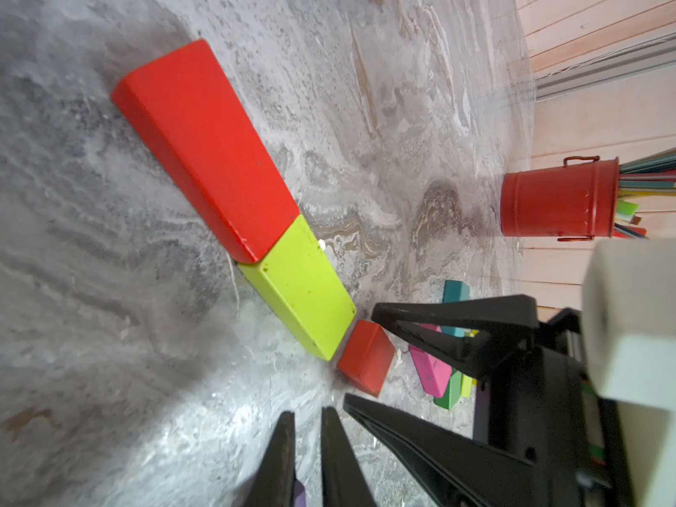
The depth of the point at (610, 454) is 120 mm.
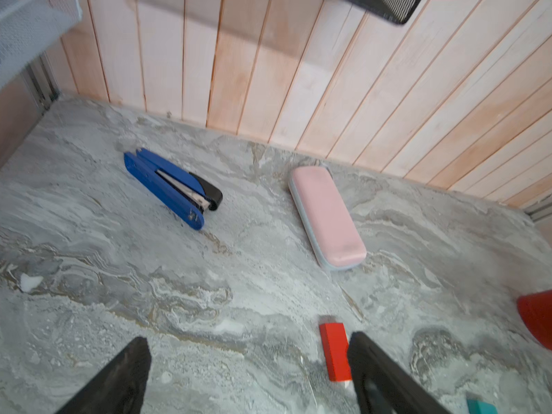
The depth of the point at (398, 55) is 389 mm.
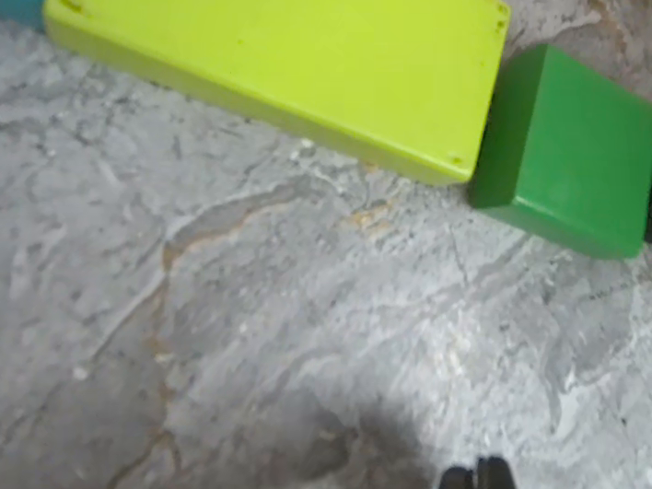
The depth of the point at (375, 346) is 105 mm.
